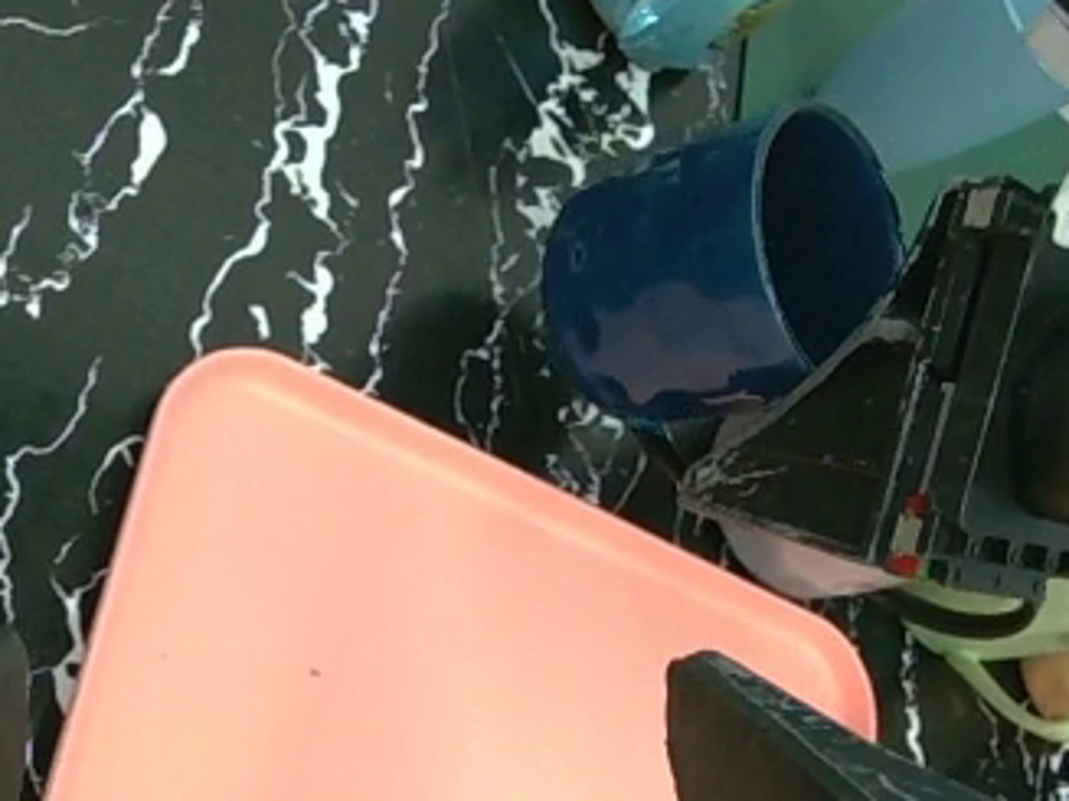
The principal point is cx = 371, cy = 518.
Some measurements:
(1) Hey, could you tell me where the blue mug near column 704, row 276 sits relative to the gripper camera? Give me x, y, z in m, with the axes defined as x right, y down, z forward.
Solution: (0.094, -0.068, 0.359)
